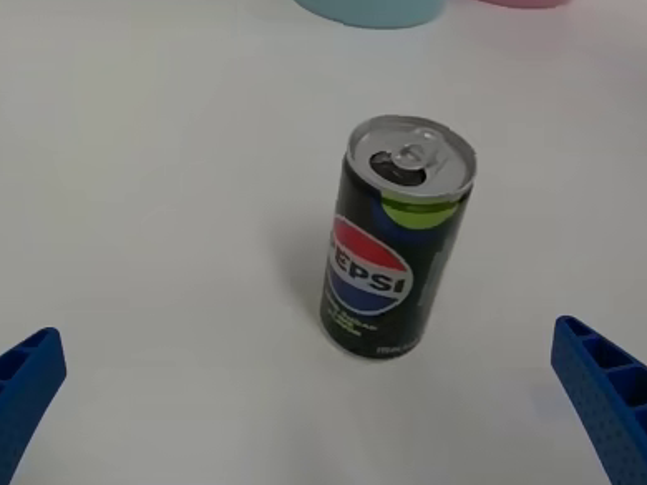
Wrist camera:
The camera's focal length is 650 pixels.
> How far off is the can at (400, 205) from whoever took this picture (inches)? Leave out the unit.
9.6
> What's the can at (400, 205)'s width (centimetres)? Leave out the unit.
5.0
